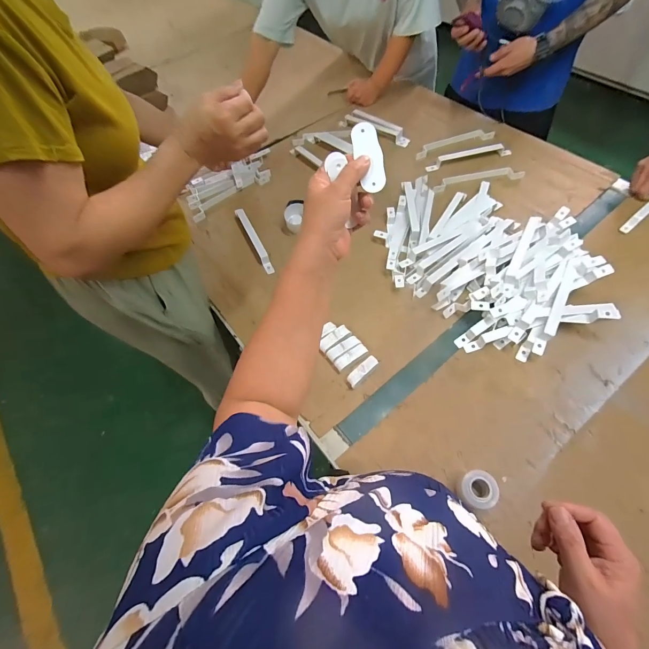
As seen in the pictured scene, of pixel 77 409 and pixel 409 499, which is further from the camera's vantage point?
pixel 77 409

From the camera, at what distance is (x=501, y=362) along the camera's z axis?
2.318ft

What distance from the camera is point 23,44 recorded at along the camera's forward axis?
0.337 metres

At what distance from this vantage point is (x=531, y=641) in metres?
0.169

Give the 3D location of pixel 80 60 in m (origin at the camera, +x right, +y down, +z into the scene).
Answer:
(-0.312, -0.337, 0.426)

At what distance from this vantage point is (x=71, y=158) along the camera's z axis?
399 millimetres

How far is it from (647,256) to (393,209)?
2.024 feet

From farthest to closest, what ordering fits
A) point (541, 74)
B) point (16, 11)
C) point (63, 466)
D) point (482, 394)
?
point (63, 466) > point (541, 74) > point (482, 394) > point (16, 11)

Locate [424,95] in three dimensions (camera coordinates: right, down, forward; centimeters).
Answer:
(35.8, -82.0, 119.7)

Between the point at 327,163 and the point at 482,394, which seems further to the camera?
the point at 482,394

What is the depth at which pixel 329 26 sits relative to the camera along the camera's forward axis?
110.1 centimetres

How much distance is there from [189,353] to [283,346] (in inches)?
21.29

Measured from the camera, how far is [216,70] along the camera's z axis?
1.488m

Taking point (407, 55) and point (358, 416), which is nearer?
point (358, 416)

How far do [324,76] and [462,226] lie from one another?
38.95 inches

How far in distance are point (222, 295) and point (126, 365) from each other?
1.148 m

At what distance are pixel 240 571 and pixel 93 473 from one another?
1.745m

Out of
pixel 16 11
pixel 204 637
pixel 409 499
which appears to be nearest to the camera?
pixel 204 637

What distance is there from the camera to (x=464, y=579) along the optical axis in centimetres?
19.5

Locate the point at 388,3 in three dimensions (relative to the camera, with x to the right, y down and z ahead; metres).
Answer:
(0.190, -0.957, 0.995)

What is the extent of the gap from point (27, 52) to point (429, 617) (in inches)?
22.65

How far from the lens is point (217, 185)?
3.413 feet

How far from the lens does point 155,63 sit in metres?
1.701
